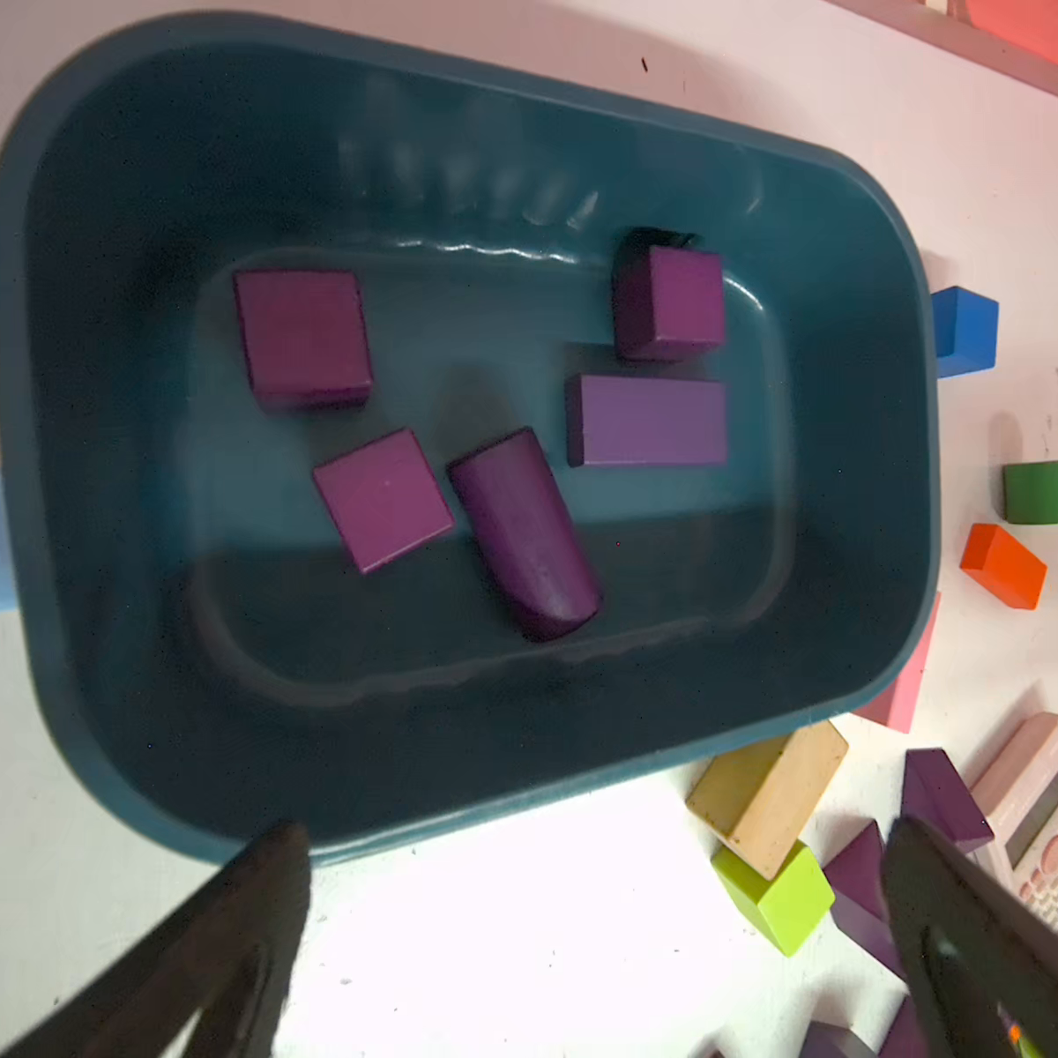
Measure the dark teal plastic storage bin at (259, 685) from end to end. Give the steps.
Physical span ≈ 24.2 cm
Opposite edges: (2, 456), (933, 385)
Apparent span = sqrt((933 - 2)^2 + (456 - 385)^2) = 934 px
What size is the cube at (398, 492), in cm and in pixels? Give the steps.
Physical span ≈ 2.8 cm
Opposite edges: (334, 524), (434, 476)
Apparent span = sqrt((434 - 334)^2 + (524 - 476)^2) = 111 px
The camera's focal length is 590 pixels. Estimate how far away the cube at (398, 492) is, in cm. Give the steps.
Distance = focal length * physical span / apparent span = 590 * 2.8 / 111 = 14.9 cm
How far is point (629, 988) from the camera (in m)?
0.230
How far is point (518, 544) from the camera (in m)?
0.179
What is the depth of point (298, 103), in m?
0.131
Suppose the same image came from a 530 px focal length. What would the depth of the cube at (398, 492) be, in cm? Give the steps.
Distance = focal length * physical span / apparent span = 530 * 2.8 / 111 = 13.4 cm
